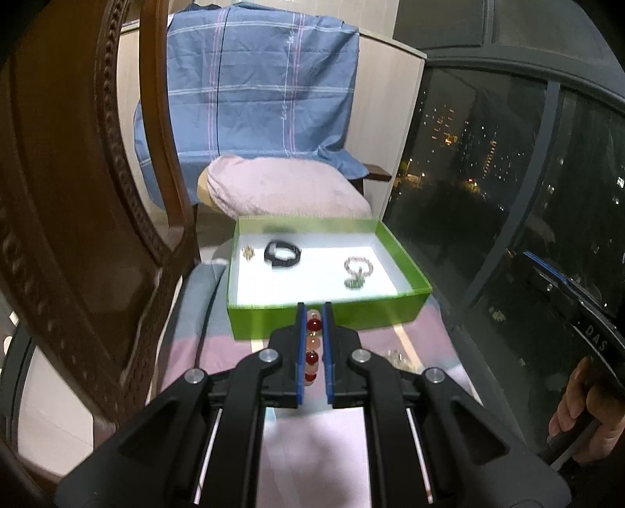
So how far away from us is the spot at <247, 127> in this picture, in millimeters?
About 882 millimeters from the camera.
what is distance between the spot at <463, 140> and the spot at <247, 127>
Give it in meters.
About 0.910 meters.
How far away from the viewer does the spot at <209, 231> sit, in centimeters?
I'd say 118.9 centimeters.
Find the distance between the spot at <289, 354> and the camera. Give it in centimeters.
That's 8.4 centimeters.
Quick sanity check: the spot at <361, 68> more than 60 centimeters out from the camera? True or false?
true
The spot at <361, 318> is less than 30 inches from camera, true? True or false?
true
